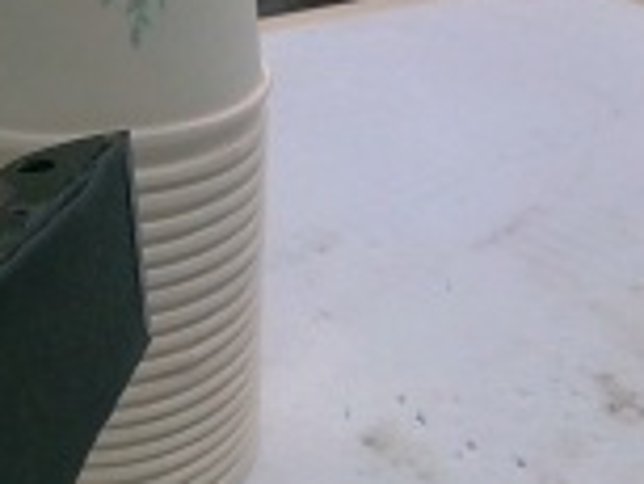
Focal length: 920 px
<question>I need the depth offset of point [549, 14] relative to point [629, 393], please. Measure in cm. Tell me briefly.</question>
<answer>The distance from the camera to point [549, 14] exceeds that to point [629, 393] by 34.5 centimeters.</answer>
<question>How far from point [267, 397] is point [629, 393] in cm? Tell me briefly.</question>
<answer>Going straight from point [629, 393] to point [267, 397] covers 10.8 centimeters.</answer>
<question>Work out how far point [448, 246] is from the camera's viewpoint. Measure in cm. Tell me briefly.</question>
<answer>The depth of point [448, 246] is 34.3 centimeters.</answer>
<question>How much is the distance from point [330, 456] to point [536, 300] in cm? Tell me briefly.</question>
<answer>The direct distance between point [330, 456] and point [536, 300] works out to 10.4 centimeters.</answer>
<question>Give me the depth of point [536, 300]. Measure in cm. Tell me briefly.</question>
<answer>The depth of point [536, 300] is 31.3 centimeters.</answer>
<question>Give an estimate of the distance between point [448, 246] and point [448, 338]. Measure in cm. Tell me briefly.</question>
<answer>A straight line from point [448, 246] to point [448, 338] would be 5.8 centimeters long.</answer>
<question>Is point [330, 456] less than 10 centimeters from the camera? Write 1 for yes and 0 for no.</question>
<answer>0</answer>
